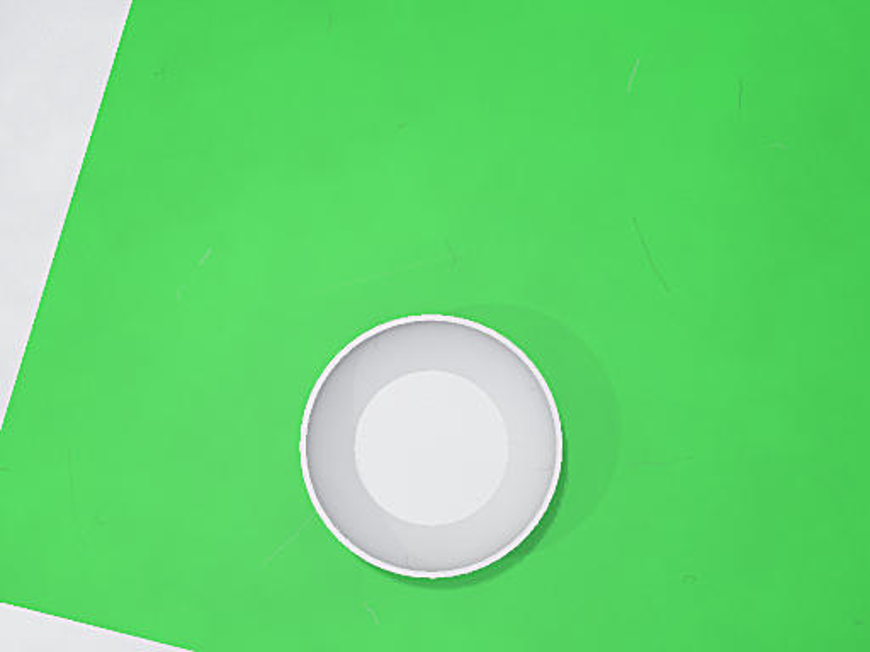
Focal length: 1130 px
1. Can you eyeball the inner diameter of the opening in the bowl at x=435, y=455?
84mm
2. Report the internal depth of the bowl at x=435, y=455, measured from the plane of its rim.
21mm
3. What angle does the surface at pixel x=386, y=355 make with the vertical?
44 deg
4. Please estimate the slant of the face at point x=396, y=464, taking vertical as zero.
90 deg
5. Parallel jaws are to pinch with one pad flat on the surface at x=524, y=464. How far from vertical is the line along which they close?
41 deg
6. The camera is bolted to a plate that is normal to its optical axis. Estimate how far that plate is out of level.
9 deg
